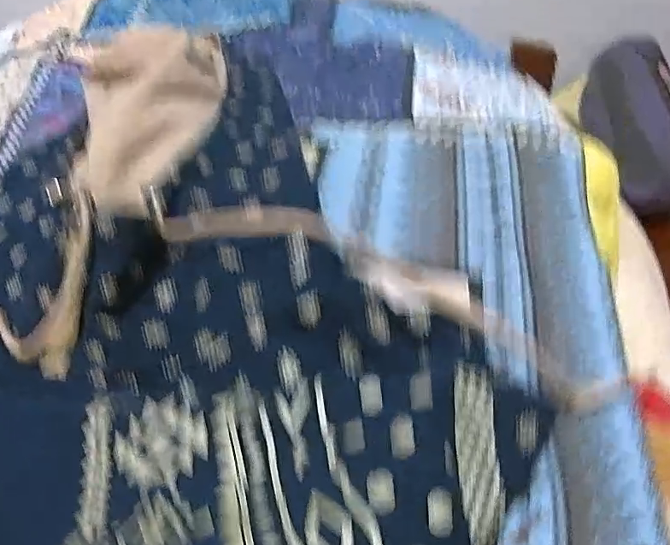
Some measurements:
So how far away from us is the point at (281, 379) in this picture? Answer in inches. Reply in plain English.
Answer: 8.2 inches or so.
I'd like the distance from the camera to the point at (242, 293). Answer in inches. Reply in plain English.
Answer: The depth is 9.5 inches.
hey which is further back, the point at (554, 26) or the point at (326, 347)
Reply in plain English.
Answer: The point at (554, 26) is further away.
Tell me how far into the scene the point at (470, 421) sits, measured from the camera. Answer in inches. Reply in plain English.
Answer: Approximately 6.7 inches.
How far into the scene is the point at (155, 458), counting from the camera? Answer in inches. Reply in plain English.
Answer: About 7.7 inches from the camera.
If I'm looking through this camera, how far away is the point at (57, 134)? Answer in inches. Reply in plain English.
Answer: It's about 14.0 inches away.
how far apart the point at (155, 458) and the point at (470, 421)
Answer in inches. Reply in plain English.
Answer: Around 4.9 inches, point to point.
